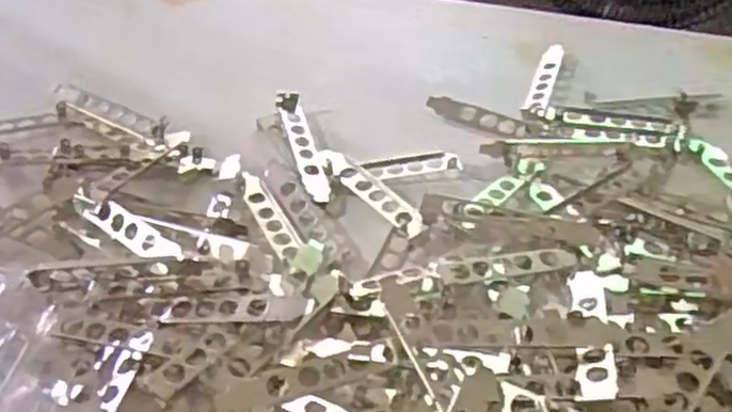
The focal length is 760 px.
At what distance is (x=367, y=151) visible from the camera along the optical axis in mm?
611

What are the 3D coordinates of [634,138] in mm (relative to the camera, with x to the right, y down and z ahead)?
(216, -54, 628)

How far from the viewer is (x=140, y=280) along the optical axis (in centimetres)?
47.7

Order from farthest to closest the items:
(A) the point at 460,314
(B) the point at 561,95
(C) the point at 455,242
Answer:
(B) the point at 561,95 > (C) the point at 455,242 > (A) the point at 460,314

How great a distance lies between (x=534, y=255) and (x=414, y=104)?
206mm

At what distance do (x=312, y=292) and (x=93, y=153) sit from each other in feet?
0.763

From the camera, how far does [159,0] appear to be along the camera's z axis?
30.32 inches

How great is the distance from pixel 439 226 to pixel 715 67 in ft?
1.176

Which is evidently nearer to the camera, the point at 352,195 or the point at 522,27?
the point at 352,195

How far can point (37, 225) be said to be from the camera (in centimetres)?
53.0

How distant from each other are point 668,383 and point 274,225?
0.278m

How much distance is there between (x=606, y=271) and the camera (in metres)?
0.504

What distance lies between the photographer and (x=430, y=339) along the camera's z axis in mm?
440

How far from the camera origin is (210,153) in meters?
0.608

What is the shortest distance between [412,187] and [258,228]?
0.423ft

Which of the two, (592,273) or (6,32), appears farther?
(6,32)

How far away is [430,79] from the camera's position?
2.339ft

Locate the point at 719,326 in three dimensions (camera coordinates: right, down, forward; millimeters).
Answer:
(207, 71, 457)

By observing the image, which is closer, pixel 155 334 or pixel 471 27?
pixel 155 334

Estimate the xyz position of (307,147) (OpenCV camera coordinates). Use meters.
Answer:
(-0.046, -0.046, 0.604)

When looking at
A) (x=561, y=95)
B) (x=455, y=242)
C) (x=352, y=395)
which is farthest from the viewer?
(x=561, y=95)

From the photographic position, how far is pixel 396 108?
66.4 centimetres

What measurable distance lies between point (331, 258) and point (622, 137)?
276 mm
